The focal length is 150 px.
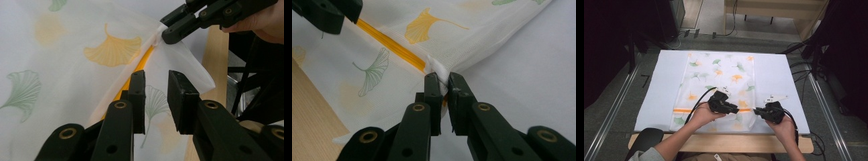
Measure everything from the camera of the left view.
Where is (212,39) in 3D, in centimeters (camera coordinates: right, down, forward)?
(15.4, -9.0, 31.5)

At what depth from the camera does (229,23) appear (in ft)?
0.490

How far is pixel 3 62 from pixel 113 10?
0.146m

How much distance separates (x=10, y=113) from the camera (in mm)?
122

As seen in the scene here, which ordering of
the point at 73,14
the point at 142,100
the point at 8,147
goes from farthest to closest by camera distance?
1. the point at 73,14
2. the point at 8,147
3. the point at 142,100

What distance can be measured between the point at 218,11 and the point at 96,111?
0.159 meters

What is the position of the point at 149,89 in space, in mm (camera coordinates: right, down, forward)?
(9, 11, 181)

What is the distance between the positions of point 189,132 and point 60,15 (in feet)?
0.645

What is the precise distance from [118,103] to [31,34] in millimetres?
150

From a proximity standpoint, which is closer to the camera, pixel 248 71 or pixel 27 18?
pixel 27 18

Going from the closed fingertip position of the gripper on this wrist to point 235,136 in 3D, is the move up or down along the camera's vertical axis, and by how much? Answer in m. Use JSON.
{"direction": "down", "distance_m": 0.019}

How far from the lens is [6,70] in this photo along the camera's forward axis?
134 millimetres

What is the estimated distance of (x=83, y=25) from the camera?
0.614ft

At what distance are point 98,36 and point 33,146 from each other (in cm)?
13.4

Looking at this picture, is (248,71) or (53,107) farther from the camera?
(248,71)

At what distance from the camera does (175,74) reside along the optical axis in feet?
0.322

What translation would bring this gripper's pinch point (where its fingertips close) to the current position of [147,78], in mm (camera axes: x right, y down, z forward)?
(-4, -4, 74)

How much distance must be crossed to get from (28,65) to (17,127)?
0.193ft

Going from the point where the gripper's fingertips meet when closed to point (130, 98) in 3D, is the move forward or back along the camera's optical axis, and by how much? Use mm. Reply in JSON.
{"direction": "back", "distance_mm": 33}

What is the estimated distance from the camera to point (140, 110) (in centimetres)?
8.0

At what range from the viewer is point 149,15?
24.7 centimetres

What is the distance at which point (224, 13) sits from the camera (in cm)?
14.2

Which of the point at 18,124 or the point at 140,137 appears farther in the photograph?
the point at 140,137

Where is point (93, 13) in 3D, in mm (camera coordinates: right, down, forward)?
(-68, -93, 201)

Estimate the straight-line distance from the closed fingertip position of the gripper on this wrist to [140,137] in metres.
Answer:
0.072

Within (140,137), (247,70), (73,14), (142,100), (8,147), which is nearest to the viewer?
(142,100)

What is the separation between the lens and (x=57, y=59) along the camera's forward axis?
0.155 m
